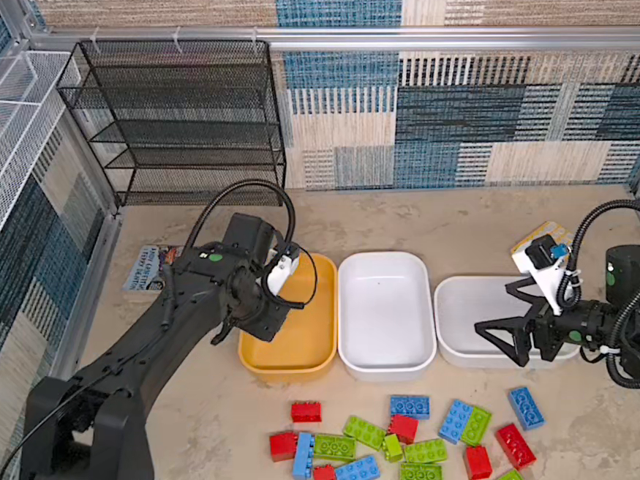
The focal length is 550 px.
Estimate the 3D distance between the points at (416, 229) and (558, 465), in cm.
52.3
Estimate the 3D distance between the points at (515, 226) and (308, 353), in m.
0.531
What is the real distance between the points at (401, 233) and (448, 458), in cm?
47.3
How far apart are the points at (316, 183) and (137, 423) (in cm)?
85.6
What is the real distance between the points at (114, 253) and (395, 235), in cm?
58.4
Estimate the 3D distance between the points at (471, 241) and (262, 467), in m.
0.601
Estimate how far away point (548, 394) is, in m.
0.923
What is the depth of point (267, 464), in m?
0.858
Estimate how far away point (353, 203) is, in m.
1.223
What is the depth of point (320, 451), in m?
0.863
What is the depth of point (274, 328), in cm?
79.1
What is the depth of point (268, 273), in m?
0.796
